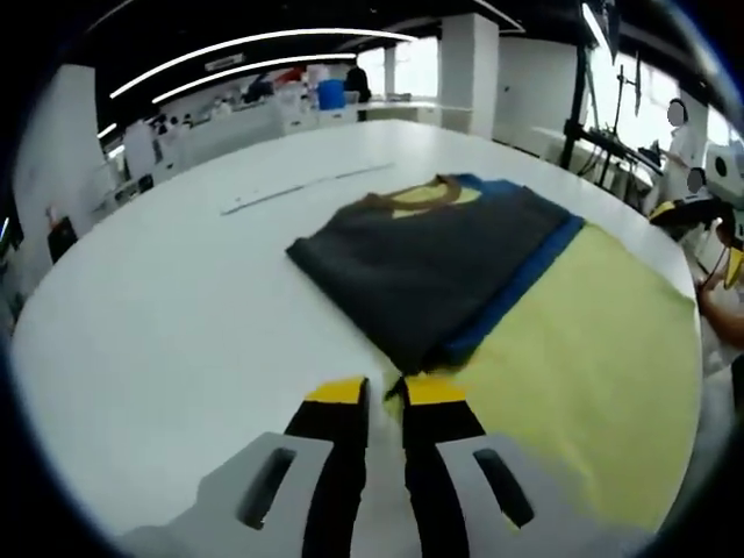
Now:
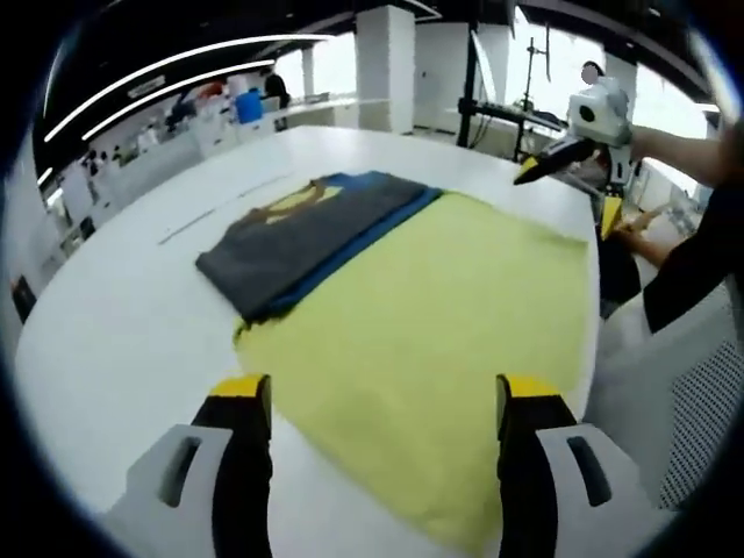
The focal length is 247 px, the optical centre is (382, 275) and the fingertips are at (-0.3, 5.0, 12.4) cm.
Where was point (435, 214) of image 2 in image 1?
[586, 248]
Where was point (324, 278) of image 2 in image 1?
[503, 314]
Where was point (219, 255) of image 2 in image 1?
[329, 246]
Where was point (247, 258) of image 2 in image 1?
[376, 260]
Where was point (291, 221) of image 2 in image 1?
[428, 220]
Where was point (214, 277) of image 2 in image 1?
[322, 275]
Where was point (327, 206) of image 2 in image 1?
[470, 211]
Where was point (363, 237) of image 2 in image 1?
[531, 263]
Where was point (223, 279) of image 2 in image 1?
[346, 283]
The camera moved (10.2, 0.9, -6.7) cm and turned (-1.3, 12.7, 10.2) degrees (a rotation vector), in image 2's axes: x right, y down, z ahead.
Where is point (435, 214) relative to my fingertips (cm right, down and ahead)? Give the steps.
Match in image 1: (586, 248)
Lens distortion: too large to triangulate
Estimated depth ≈ 31.9 cm
Right of the camera ≈ 7.1 cm
Down from the camera ≈ -8.1 cm
Offset = (right, down, depth) - fingertips = (7.1, -8.1, 31.9) - (-0.3, 5.0, 12.4) = (7.4, -13.1, 19.5) cm
Would the fingertips close on that exact spot? no
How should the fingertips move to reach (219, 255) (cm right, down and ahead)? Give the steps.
Match in image 1: (329, 246)
Lens distortion: too large to triangulate
Estimated depth ≈ 25.7 cm
Right of the camera ≈ -20.1 cm
Down from the camera ≈ -2.5 cm
Offset = (right, down, depth) - fingertips = (-20.1, -2.5, 25.7) - (-0.3, 5.0, 12.4) = (-19.8, -7.5, 13.3) cm
Would the fingertips close on that exact spot? no
